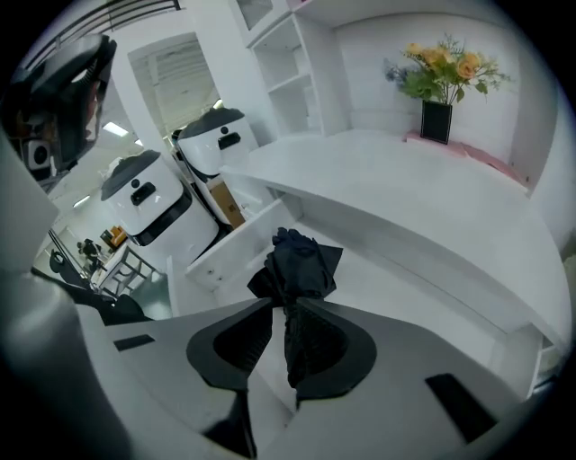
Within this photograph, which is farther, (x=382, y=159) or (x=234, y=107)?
(x=234, y=107)

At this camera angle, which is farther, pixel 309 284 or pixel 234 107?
pixel 234 107

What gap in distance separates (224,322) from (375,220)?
158 millimetres

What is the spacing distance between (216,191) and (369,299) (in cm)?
74.8

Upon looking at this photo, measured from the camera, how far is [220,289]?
0.841 ft

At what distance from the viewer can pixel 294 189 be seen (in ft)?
0.69

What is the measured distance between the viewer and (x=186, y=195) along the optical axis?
822mm

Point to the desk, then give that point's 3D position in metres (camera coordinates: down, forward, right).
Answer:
(405, 181), at (-0.071, 0.155, 0.172)

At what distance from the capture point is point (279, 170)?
0.29 meters

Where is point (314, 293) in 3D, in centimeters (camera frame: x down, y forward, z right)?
(7.8, 15.8, 3.4)

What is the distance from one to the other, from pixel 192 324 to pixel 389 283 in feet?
0.82

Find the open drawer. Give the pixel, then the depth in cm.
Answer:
(220,257), 24.1 cm

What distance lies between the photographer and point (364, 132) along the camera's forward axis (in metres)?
0.41

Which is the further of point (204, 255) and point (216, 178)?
point (216, 178)

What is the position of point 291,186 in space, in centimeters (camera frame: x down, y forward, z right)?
(-7.2, 21.8, 0.7)

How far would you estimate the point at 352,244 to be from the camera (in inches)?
9.88

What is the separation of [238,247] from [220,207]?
560 mm

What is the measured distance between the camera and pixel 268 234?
0.981ft

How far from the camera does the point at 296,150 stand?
0.39 m
